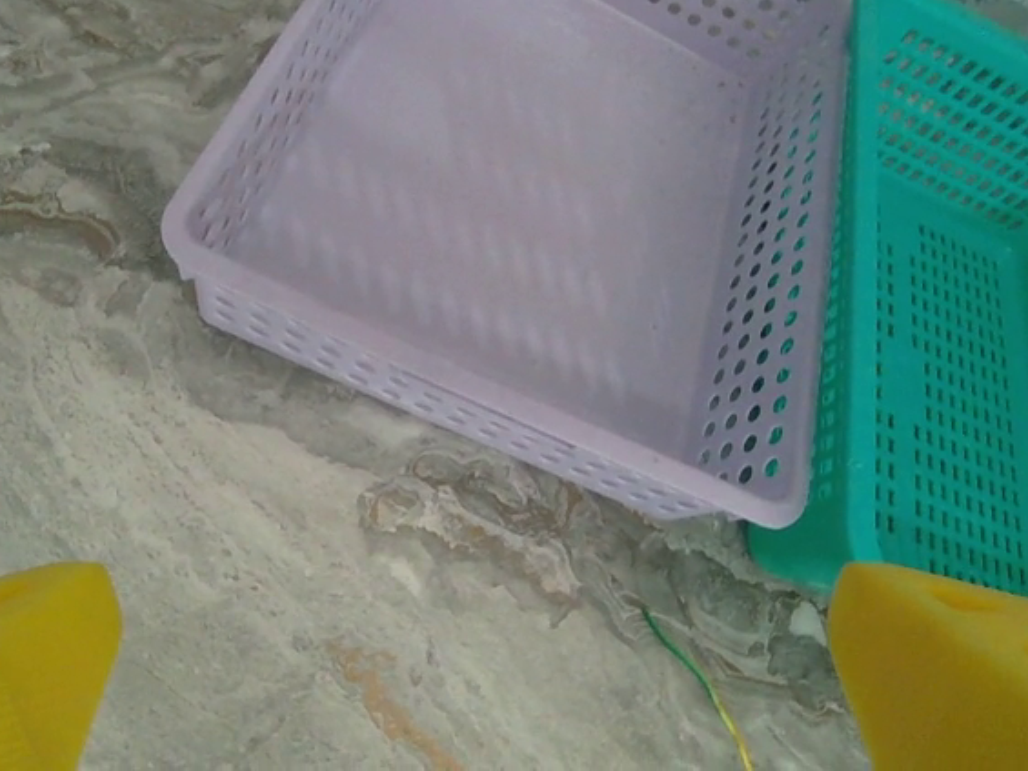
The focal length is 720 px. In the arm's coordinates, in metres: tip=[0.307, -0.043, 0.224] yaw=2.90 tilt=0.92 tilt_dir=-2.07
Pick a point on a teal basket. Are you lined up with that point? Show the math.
Teal basket: pixel (923, 457)
Going straight down, the gripper lands at: (298, 644)
Error right in the picture ≈ 0.337 m
Error up in the picture ≈ 0.100 m
Picture right, in the arm's axes = (cos(yaw), sin(yaw)) = (cos(2.90), sin(2.90)) = (-0.971, 0.239)
Picture up, in the arm's axes = (-sin(yaw), cos(yaw)) = (-0.239, -0.971)
Move = error right × picture right + error up × picture up = 0.337 × (-0.971, 0.239) + 0.100 × (-0.239, -0.971) = (-0.351, -0.017) m
Goal = tip + move = (0.307, -0.043) + (-0.351, -0.017) = (-0.044, -0.060) m
Length of the move = √((-0.351)² + (-0.017)²) = 0.351 m
Lined up (within 0.02 m)? 0.351 ≥ 0.02, so no
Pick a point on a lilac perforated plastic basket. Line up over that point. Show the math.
Lilac perforated plastic basket: pixel (515, 184)
Going straight down, the gripper lands at: (298, 644)
Error right in the picture ≈ 0.092 m
Error up in the picture ≈ 0.229 m
Picture right, in the arm's axes = (cos(yaw), sin(yaw)) = (cos(2.90), sin(2.90)) = (-0.971, 0.239)
Picture up, in the arm's axes = (-sin(yaw), cos(yaw)) = (-0.239, -0.971)
Move = error right × picture right + error up × picture up = 0.092 × (-0.971, 0.239) + 0.229 × (-0.239, -0.971) = (-0.144, -0.200) m
Goal = tip + move = (0.307, -0.043) + (-0.144, -0.200) = (0.163, -0.243) m
Length of the move = √((-0.144)² + (-0.200)²) = 0.246 m
Lined up before moving (within 0.02 m)? 0.246 ≥ 0.02, so no
